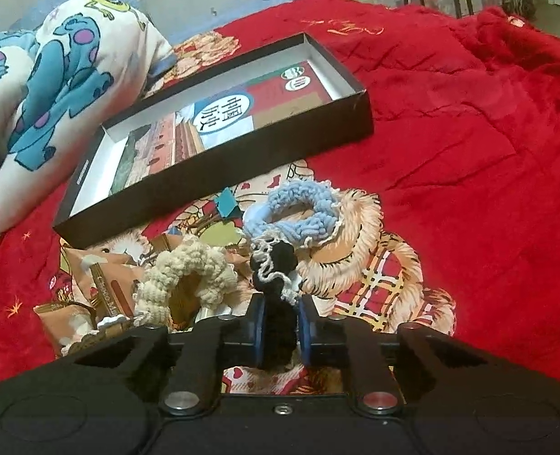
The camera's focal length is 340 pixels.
From the look of it, the surface at [28, 320] is 25.0 cm from the camera.
The surface at [282, 84] appears at a camera distance of 36.6 cm.
Relative to the camera, the surface at [439, 257] sits at a depth of 16.9 cm.
Along the camera's viewing axis, the surface at [247, 187] is 27.1 cm out.
The camera sees the surface at [497, 196] at a depth of 17.7 cm.
The surface at [409, 126] is at a depth of 25.3 cm.
